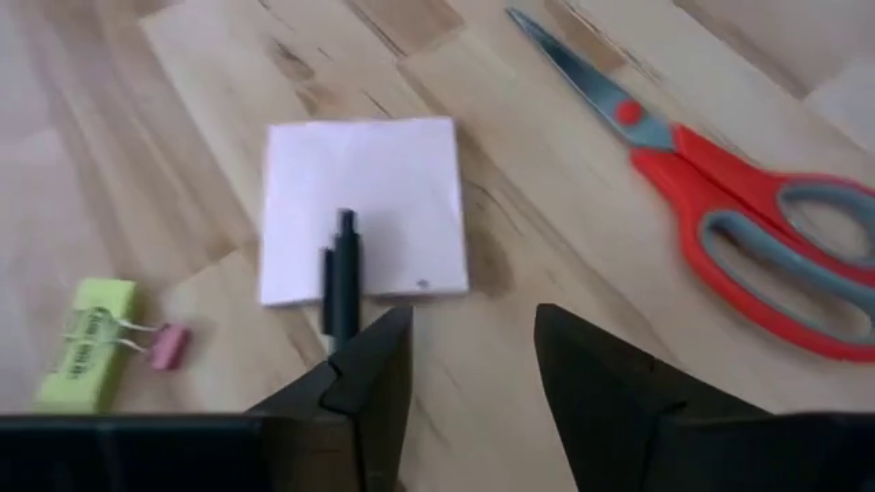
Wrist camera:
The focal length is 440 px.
In the image, which vertical direction moves the gripper toward the small pink clip?
Down.
For the gripper to move toward the yellow eraser, is the correct image-space direction up or down?
Down.
For alignment with the gripper, which side of the frame should the yellow eraser be shifted toward?
Right.
How should the gripper move sideways to get away from the small pink clip: to the left or to the right?
Right.
Looking at this image, if the gripper moves 2 inches forward, will the fingertips stop short of the small pink clip? (Y/N)
N.
